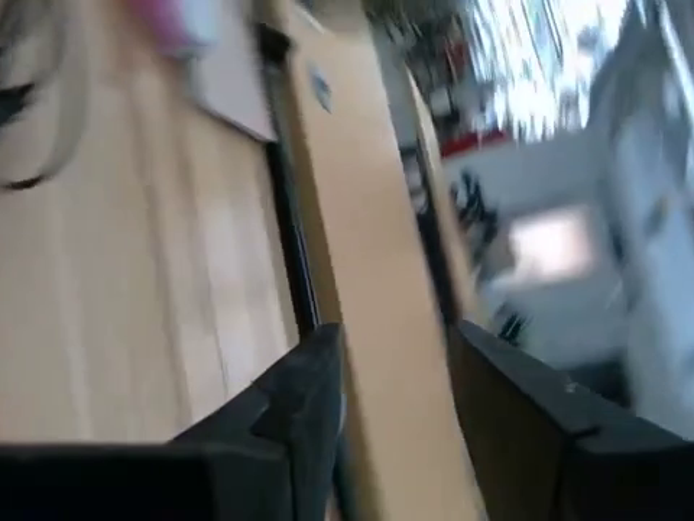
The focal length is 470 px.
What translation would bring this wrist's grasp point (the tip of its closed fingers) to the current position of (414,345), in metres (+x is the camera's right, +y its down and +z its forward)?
(0.106, 0.131, 0.723)

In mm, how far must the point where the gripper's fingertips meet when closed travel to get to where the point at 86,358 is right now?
205

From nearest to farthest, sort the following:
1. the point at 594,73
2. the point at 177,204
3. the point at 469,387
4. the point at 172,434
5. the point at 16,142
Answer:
the point at 469,387 < the point at 16,142 < the point at 172,434 < the point at 177,204 < the point at 594,73

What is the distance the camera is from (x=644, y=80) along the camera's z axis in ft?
11.506

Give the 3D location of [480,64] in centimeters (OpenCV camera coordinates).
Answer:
(101.0, -147.8, 352.6)

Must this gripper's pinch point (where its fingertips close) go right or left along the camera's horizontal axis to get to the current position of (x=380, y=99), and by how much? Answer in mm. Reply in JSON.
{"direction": "right", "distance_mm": 68}

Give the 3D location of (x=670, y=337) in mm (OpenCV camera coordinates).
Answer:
(2496, 597, 3561)

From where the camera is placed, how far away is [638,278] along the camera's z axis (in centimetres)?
362.7

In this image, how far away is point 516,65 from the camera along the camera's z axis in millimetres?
3463

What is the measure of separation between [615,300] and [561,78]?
1.764 meters

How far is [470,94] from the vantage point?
3562mm

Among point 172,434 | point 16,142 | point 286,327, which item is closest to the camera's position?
point 16,142

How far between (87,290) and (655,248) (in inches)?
164.37

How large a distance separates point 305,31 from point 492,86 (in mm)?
3223

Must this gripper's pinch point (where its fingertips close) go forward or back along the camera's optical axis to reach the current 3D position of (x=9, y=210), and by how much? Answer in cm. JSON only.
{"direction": "forward", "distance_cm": 11.9}

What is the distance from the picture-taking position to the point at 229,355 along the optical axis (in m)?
0.361

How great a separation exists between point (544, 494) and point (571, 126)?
157.37 inches

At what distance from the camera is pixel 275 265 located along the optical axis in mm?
466

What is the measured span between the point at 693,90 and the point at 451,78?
176.9cm

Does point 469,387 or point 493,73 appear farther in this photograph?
point 493,73

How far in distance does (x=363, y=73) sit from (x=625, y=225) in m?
3.420

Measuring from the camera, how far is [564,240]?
3751 mm

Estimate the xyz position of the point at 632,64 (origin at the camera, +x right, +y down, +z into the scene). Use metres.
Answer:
(2.174, -1.491, 3.515)

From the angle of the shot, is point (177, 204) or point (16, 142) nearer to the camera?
point (16, 142)

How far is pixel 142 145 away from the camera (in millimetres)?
328

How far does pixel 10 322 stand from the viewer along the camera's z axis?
0.215 metres
